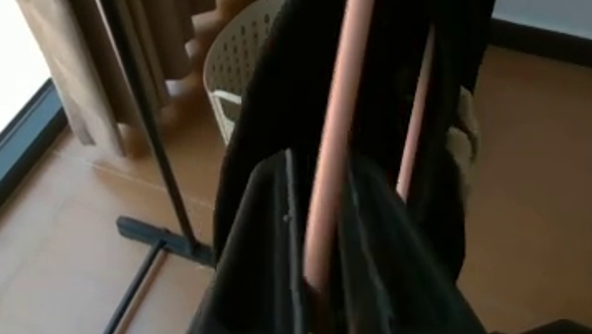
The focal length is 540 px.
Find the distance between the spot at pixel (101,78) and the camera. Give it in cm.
~116.2 centimetres
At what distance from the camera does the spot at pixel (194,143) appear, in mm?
~1414 millimetres
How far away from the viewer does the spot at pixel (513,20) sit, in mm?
~1514 millimetres
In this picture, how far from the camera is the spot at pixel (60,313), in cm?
~113.3 centimetres
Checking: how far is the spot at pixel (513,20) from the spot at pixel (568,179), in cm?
~48.2 centimetres
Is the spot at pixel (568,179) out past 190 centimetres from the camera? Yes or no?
no
